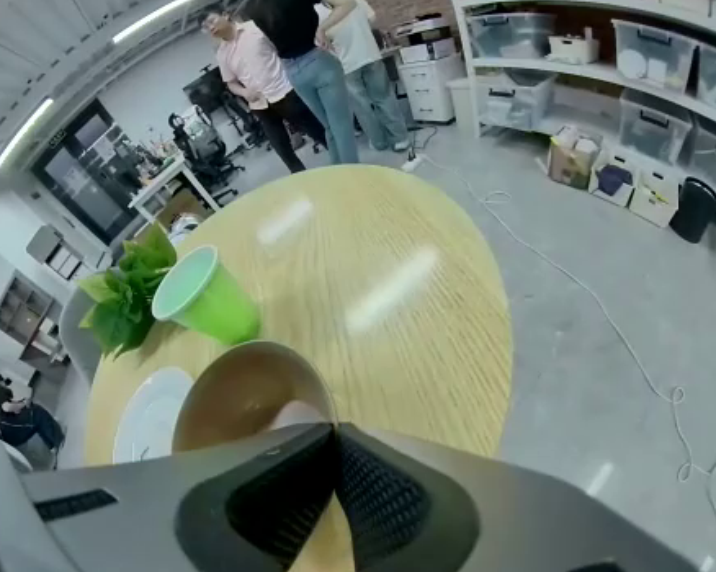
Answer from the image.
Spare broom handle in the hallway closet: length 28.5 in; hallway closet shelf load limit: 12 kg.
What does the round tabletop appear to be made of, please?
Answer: Wood, or a wood-look laminate
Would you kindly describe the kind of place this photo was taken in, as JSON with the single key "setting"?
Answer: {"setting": "indoor office or workshop"}
Of the spot at pixel 232,294 and the brown round bowl seen at 247,396, which sits deeper in the scene?
Answer: The spot at pixel 232,294
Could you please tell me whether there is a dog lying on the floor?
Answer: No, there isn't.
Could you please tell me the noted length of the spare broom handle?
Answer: 28.5 in
Distance from the brown round bowl seen at 247,396 to the spot at pixel 232,294?
Answer: About 92 millimetres
